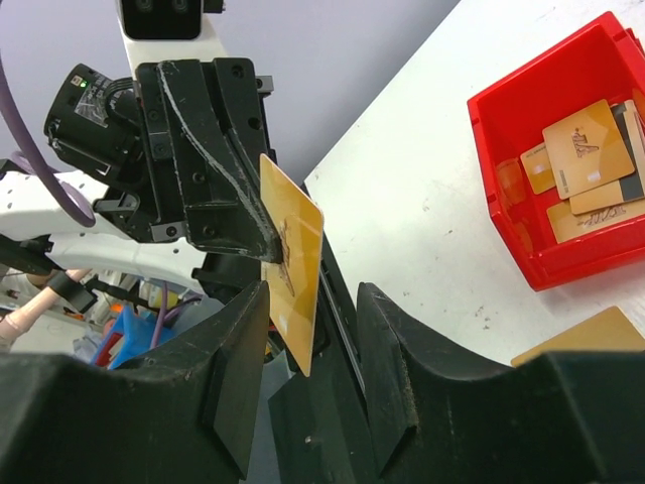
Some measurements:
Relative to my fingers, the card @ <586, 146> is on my right.
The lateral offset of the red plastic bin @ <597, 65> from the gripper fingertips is two hundred twenty-seven millimetres to the right.
